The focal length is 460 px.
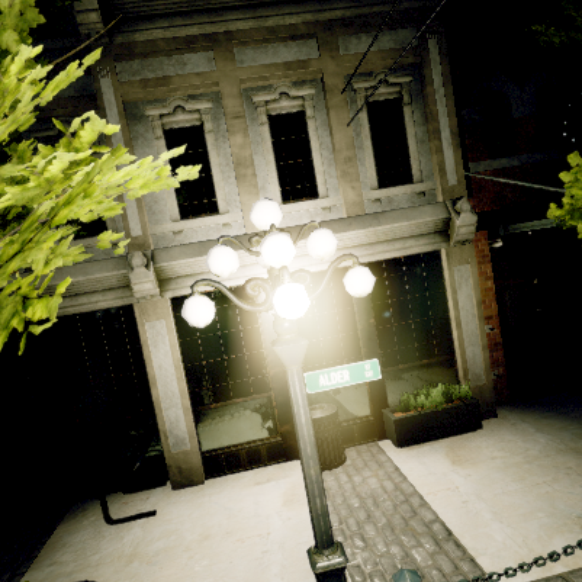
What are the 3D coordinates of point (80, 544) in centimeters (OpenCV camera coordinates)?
(-279, 337, 612)

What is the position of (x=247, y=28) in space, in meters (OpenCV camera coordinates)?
(-0.65, -3.93, 7.08)

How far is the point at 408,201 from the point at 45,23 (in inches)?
213

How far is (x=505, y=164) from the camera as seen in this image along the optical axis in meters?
8.03

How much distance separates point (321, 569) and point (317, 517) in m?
0.39

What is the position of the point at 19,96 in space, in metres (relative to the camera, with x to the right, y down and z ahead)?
(-1.75, -1.26, 3.06)

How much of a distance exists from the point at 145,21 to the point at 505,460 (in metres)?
8.06

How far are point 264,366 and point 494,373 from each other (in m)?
4.15

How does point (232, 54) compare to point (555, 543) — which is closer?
point (555, 543)

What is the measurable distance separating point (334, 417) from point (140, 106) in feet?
18.1

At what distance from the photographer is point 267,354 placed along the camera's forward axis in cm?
743

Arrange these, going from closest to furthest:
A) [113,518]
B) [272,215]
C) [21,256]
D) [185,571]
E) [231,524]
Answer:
[21,256], [272,215], [185,571], [231,524], [113,518]

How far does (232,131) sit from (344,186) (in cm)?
190

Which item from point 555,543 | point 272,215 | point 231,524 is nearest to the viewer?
point 272,215

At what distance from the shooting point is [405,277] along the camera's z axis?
771 cm

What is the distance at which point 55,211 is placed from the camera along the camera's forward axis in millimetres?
2761

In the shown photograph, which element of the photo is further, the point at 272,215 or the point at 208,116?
the point at 208,116

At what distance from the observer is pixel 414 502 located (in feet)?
18.7

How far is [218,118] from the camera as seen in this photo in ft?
23.9

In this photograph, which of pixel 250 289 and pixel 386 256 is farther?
pixel 386 256

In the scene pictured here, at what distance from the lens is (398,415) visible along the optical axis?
746 centimetres

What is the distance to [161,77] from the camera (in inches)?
274

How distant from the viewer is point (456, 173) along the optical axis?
24.8 feet
